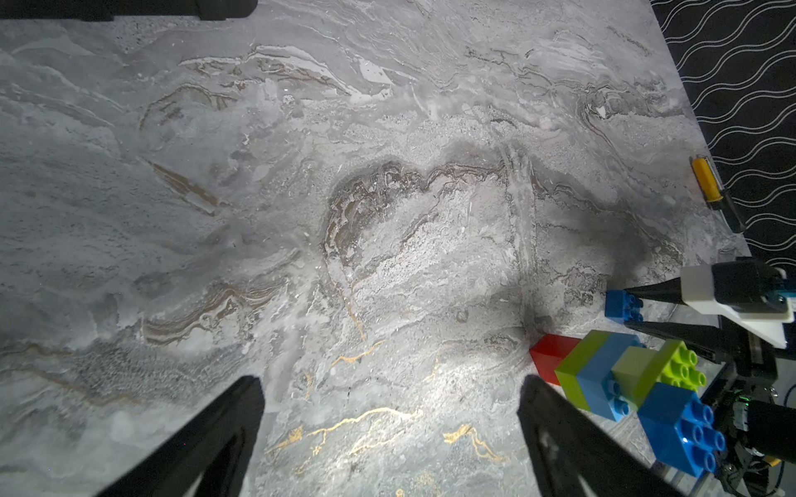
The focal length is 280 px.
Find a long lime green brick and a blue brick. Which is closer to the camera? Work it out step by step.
Long lime green brick: at (645, 366), depth: about 20.3 cm
Blue brick: at (675, 418), depth: about 16.5 cm
Compare the depths: 16.5 < 20.3
Closer: blue brick
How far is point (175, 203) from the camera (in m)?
0.191
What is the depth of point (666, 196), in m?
0.443
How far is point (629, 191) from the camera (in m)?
0.407
